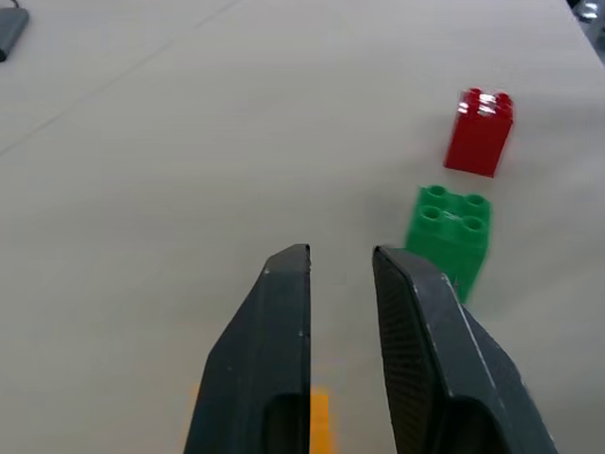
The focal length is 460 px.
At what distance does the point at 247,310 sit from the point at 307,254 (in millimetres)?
20

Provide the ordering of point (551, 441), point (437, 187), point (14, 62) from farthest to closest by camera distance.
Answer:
point (14, 62) > point (437, 187) > point (551, 441)

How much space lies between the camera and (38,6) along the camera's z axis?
1.565ft

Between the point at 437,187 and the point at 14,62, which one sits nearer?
the point at 437,187

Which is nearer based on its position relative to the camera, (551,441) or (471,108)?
(551,441)

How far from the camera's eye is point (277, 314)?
0.068 m

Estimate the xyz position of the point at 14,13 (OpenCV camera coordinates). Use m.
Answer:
(-0.280, -0.208, 0.441)

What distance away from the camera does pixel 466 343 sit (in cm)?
6.3

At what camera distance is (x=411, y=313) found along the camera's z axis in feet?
0.225

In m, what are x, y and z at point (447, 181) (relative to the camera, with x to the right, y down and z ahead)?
(0.082, -0.026, 0.255)

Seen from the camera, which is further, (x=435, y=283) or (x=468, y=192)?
(x=468, y=192)

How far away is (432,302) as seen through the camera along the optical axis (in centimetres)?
6.9

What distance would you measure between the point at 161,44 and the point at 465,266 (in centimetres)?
34.6

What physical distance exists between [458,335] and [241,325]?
0.032m

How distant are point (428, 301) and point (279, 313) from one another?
0.023m

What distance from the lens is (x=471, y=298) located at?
184 millimetres

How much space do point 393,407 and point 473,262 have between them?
0.363ft

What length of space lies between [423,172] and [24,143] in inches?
9.60

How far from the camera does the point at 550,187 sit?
0.252 metres

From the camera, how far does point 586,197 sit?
24.5cm

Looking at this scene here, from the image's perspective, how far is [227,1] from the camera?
19.89 inches

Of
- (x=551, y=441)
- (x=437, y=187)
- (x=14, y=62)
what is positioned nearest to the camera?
(x=551, y=441)

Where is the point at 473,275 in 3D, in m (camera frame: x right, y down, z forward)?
(0.067, 0.019, 0.176)
